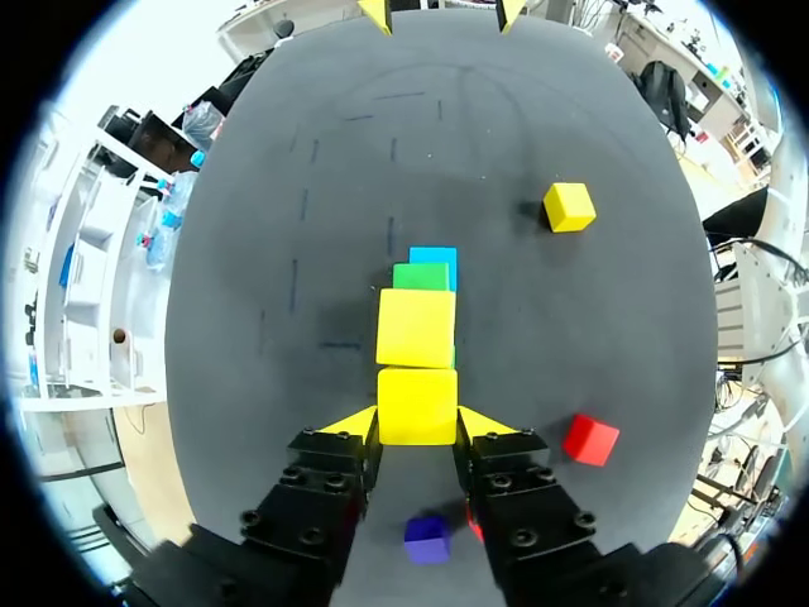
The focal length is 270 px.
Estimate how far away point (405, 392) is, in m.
0.100
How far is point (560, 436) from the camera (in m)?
0.172
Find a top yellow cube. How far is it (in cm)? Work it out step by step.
Pixel: (415, 328)
Edges: (414, 367), (417, 290)
Size in pixels = sqrt((417 - 414)**2 + (367 - 290)**2) = 77 px
True size ~ 3.0 cm
Distance from the camera = focal length * true size / size in pixels = 270 * 3.0 / 77 = 10.5 cm
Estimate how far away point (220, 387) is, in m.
0.207
